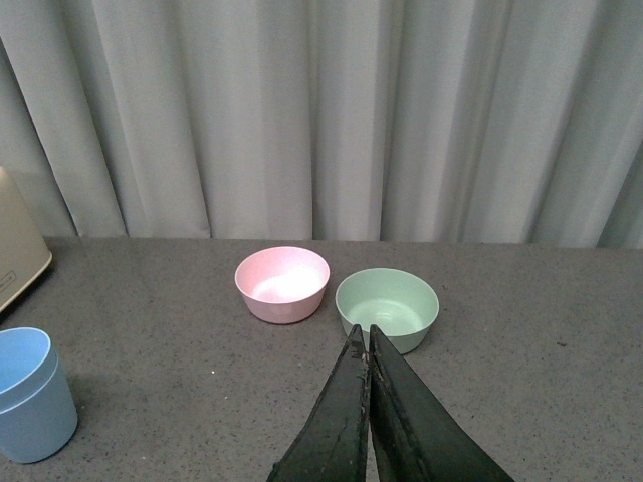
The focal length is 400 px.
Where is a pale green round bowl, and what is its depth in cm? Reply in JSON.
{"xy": [389, 298], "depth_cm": 51.6}
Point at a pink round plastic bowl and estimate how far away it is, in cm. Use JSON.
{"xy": [282, 280], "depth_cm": 56.1}
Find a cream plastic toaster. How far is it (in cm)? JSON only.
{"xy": [25, 255], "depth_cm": 53.1}
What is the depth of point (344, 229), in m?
0.673
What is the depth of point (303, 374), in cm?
43.0
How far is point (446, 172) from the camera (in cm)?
61.2
